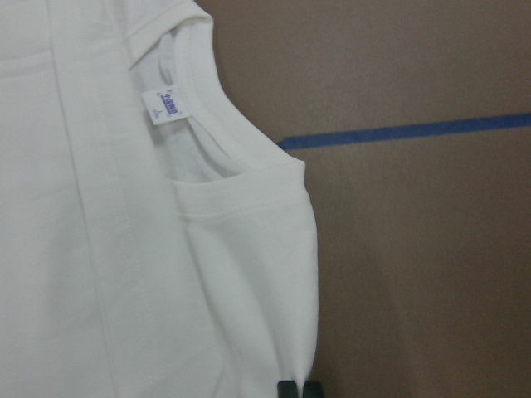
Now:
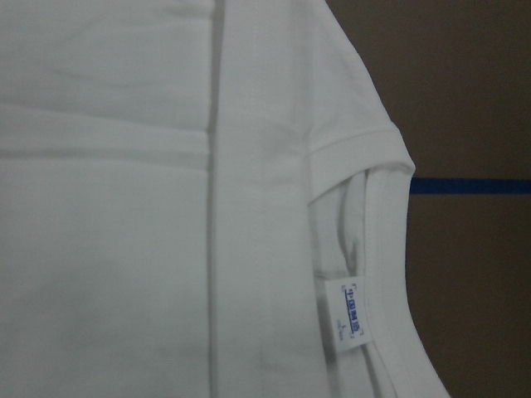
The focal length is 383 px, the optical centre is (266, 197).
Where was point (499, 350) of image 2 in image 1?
[397, 275]
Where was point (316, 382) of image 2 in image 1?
[190, 291]
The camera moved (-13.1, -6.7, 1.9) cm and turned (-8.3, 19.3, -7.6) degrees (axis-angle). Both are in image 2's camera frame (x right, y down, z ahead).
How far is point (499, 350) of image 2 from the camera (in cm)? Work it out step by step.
Match in image 1: (397, 275)
Lens distortion: small
With the camera's turn undone = (397, 275) rotated by (8.3, -19.3, 7.6) degrees = (255, 223)
Disparity in x = 255 - 499 = -244 px
Pixels from centre = 255 - 266 = -11 px
Depth = (focal length * move right - pixels from centre * move ahead) / disparity = (383 * (-13.1) - (-11) * 1.9) / (-244) = (-5017.3 - (-20.9)) / (-244) = -4996.4 / (-244) = 20.5 cm
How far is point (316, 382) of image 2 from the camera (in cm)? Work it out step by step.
Match in image 1: (190, 291)
Lens distortion: small
With the camera's turn undone = (190, 291) rotated by (8.3, -19.3, 7.6) degrees = (34, 221)
Disparity in x = 34 - 316 = -282 px
Pixels from centre = 34 - 266 = -232 px
Depth = (focal length * move right - pixels from centre * move ahead) / disparity = (383 * (-13.1) - (-232) * 1.9) / (-282) = (-5017.3 - (-440.8)) / (-282) = -4576.5 / (-282) = 16.2 cm
